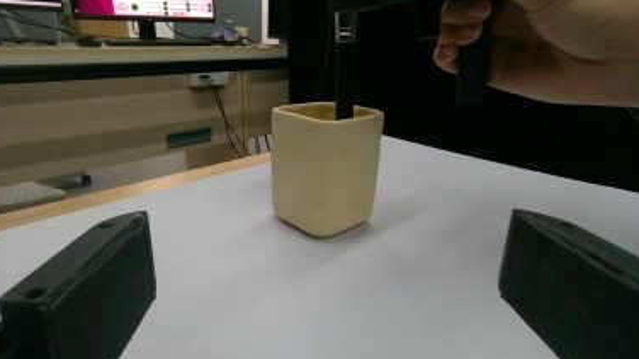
1. To pick up the cup, how wide is it across (centimetres)? Tell me briefly.
Around 9.7 centimetres across.
2. Work out how far the cup is from the camera's viewpoint. Give it in centimetres. Tell me briefly.
29.9 centimetres or so.
